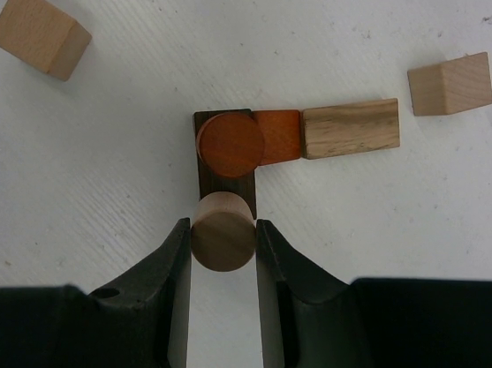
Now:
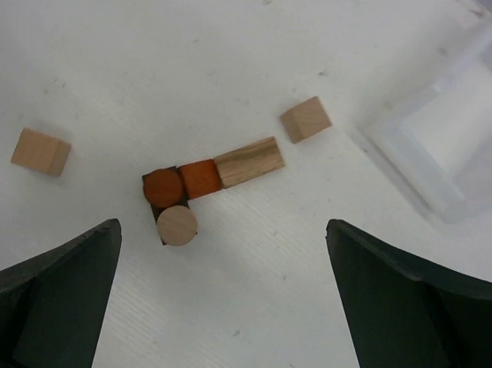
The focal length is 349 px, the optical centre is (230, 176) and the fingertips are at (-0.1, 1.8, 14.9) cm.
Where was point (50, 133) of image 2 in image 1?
[61, 6]
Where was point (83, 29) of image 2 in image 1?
out of view
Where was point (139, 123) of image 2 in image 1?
[201, 27]
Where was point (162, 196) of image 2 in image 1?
[229, 159]
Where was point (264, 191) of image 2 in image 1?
[354, 173]
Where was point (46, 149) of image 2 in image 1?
[50, 31]
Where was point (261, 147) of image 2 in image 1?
[374, 111]
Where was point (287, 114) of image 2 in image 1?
[426, 69]
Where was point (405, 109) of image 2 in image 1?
out of view
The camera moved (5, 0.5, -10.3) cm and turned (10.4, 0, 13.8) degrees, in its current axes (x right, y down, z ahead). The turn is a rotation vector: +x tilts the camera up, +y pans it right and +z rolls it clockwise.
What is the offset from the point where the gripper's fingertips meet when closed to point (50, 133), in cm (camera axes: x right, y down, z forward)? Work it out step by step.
Same point in image 1: (61, 6)
Lens distortion: small, but the parallax is too slight for a reliable depth
Depth by eye ≈ 29.7 cm
Right of the camera ≈ -15.5 cm
Down from the camera ≈ -3.7 cm
Offset = (right, down, depth) − fingertips = (-15.5, -3.7, 29.7) − (-0.1, 1.8, 14.9) = (-15.4, -5.5, 14.8) cm
Is that point where the fingertips would close? no
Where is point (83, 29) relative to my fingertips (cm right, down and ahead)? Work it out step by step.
Same point in image 1: out of view, so can't triangulate
Depth by eye ≈ 30.8 cm
Right of the camera ≈ -13.2 cm
Down from the camera ≈ -13.2 cm
Offset = (right, down, depth) − fingertips = (-13.2, -13.2, 30.8) − (-0.1, 1.8, 14.9) = (-13.1, -15.0, 15.9) cm
Is that point where the fingertips would close? no
